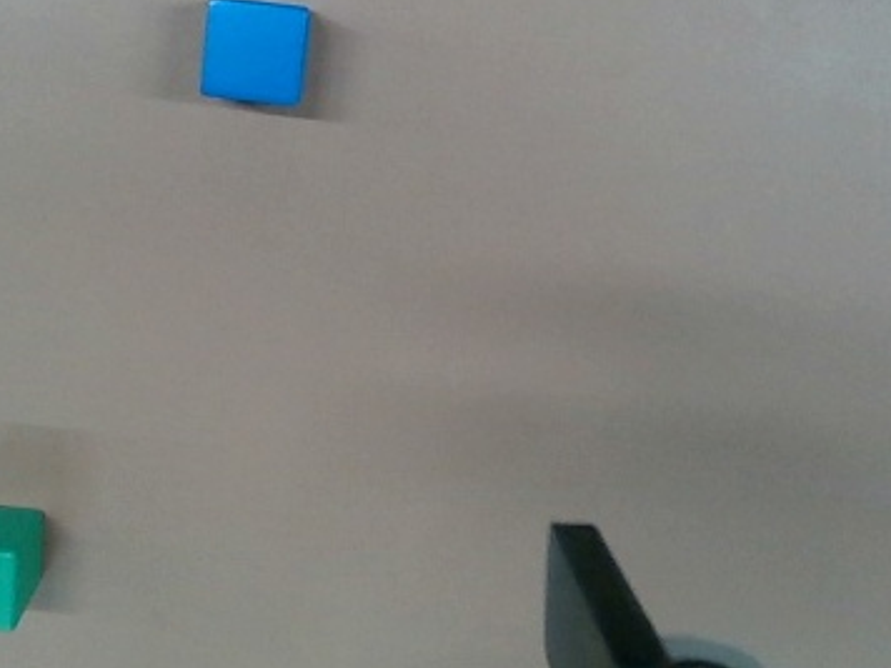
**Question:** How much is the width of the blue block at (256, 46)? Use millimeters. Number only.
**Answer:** 50

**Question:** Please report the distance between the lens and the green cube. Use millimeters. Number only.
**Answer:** 553

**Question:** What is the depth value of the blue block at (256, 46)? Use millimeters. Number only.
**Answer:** 483

